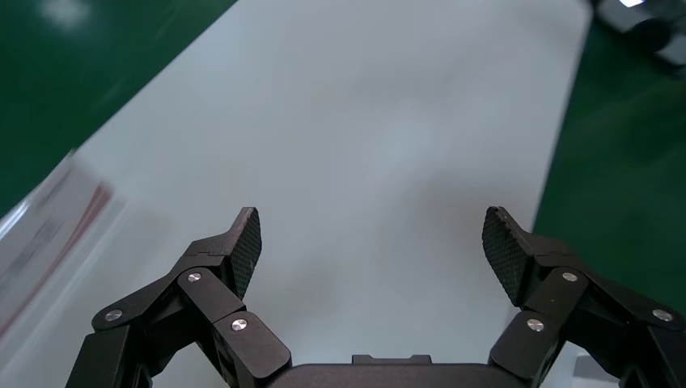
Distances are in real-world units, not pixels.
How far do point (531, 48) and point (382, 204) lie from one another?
46.6 cm

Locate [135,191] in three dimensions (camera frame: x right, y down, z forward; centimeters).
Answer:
(-23.4, -0.7, 39.3)

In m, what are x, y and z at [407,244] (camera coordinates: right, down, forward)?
(0.084, 0.062, 0.470)

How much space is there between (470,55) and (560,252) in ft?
1.909

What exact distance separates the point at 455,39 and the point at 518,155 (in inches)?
9.17

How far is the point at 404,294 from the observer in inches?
17.66

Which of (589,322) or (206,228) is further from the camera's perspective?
(206,228)

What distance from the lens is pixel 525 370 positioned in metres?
0.073

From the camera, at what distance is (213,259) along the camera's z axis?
11.7cm

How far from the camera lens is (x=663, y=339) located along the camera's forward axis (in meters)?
0.084

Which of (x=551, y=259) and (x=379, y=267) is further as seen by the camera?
(x=379, y=267)

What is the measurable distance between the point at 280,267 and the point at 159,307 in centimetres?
32.3

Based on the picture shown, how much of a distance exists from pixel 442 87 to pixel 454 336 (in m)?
0.379

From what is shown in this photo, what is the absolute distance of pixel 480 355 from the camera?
44.8cm

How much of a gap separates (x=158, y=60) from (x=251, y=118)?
0.141 metres

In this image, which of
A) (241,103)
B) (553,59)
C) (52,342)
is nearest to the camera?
(52,342)

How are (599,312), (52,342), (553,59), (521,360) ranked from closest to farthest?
(521,360) < (599,312) < (52,342) < (553,59)

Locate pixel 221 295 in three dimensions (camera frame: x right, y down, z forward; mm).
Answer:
(-34, 27, 98)

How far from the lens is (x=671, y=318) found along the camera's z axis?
0.298 ft

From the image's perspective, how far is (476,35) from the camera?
63.5cm

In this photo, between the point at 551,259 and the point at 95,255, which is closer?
the point at 551,259

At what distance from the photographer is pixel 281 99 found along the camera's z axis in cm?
48.0

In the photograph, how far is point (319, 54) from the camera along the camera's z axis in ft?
1.710
